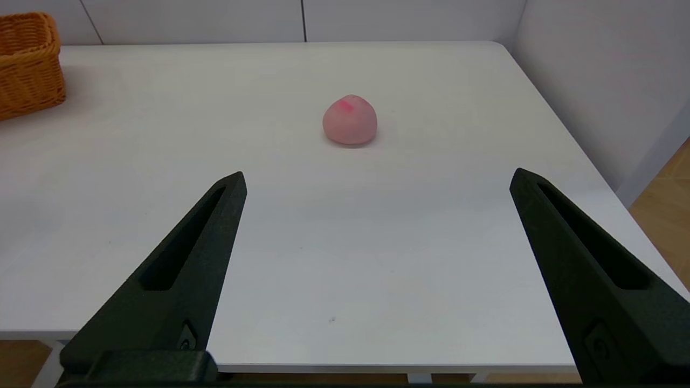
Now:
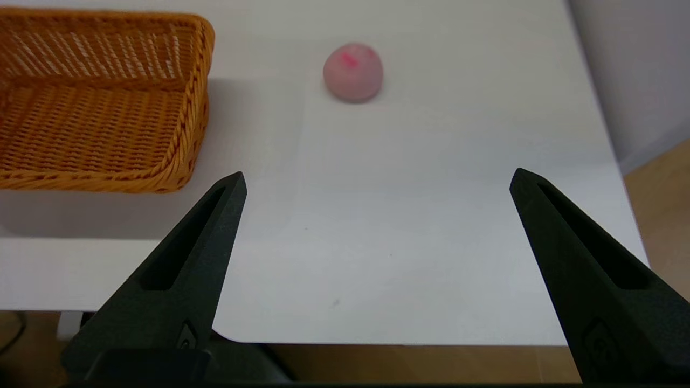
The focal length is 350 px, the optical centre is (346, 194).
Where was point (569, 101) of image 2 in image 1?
[555, 145]
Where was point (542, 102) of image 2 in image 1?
[530, 146]
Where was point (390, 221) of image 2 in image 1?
[391, 242]
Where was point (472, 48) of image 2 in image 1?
[458, 109]
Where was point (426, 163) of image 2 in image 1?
[425, 192]
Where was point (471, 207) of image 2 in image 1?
[476, 229]
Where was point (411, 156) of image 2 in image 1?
[408, 187]
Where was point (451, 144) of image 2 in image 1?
[448, 177]
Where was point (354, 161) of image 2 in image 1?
[352, 191]
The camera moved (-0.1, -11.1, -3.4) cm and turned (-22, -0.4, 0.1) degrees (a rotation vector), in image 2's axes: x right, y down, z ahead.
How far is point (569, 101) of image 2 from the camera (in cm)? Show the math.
Match in image 1: (555, 145)
Lens distortion: small
Corrected for the turn = (555, 145) rotated by (22, 0.4, -0.1) degrees = (589, -9)
Parallax in y = -9 − 101 = -110 px
Pixels from centre = -9 − 194 = -203 px
Depth = (focal length × move down − pixels from centre × move ahead) / parallax = (350 × (-11.1) − (-203) × (-3.4)) / (-110) = (-3885 − 690.2) / (-110) = -4575.2 / (-110) = 41.6 cm
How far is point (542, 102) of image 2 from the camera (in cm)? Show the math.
Match in image 1: (530, 146)
Lens distortion: small
Corrected for the turn = (530, 146) rotated by (22, 0.4, -0.1) degrees = (559, -7)
Parallax in y = -7 − 102 = -109 px
Pixels from centre = -7 − 194 = -201 px
Depth = (focal length × move down − pixels from centre × move ahead) / parallax = (350 × (-11.1) − (-201) × (-3.4)) / (-109) = (-3885 − 683.4) / (-109) = -4568.4 / (-109) = 41.9 cm
